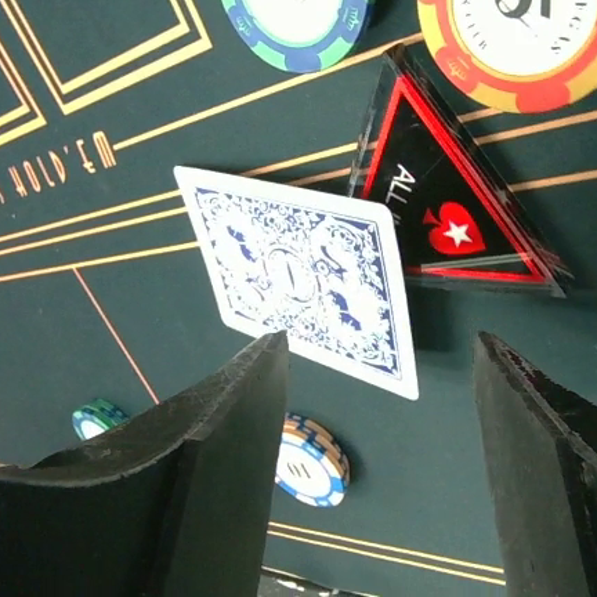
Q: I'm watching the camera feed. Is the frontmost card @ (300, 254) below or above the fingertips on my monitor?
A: In the image, the frontmost card @ (300, 254) is above the fingertips.
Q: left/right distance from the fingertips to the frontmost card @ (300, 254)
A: It comes to 2.2 centimeters left.
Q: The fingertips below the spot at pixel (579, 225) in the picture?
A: Yes.
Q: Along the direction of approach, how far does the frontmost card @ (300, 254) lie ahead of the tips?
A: Close to 4.3 centimeters.
